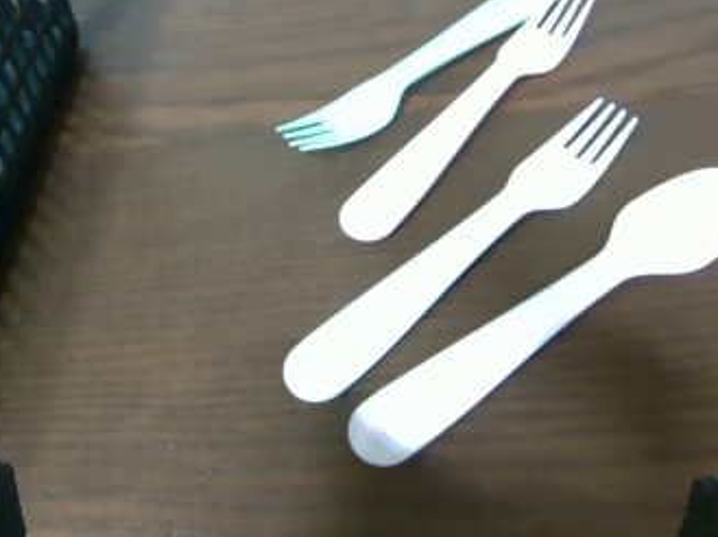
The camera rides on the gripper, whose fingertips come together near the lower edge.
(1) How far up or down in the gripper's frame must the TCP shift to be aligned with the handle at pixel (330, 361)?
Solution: 2 inches down
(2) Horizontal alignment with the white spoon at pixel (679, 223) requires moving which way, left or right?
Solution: Right
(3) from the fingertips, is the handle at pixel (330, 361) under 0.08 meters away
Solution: No
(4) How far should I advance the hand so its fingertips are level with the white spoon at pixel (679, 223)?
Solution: 6 inches
